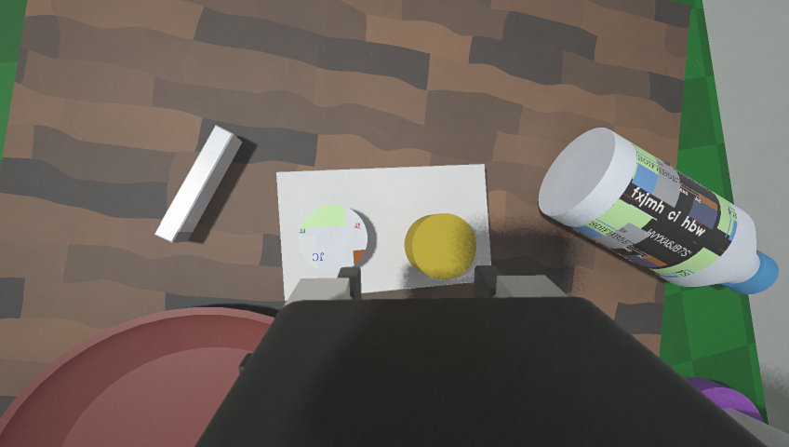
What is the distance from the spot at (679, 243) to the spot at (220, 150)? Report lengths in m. About 0.262 m
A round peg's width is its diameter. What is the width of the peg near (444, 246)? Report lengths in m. About 0.037 m
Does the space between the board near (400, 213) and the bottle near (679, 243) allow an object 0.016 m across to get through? Yes
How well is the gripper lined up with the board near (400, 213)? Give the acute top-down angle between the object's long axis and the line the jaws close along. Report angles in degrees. About 3 deg
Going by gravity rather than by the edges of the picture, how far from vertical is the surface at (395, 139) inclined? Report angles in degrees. About 90 deg
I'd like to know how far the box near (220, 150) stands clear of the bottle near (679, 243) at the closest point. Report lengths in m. About 0.192 m
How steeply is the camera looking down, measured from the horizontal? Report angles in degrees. About 80 deg
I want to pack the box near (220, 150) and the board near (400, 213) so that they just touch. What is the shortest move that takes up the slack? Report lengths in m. About 0.028 m
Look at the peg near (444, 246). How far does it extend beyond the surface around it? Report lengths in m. About 0.022 m
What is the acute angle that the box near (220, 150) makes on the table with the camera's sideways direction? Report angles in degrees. About 63 deg
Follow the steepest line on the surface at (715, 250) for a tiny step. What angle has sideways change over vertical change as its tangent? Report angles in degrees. About 67 deg
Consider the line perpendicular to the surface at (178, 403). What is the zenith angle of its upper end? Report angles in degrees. About 0 deg
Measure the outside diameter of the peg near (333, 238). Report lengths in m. About 0.037 m
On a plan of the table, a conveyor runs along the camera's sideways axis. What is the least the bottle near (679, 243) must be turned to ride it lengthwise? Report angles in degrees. About 26 deg
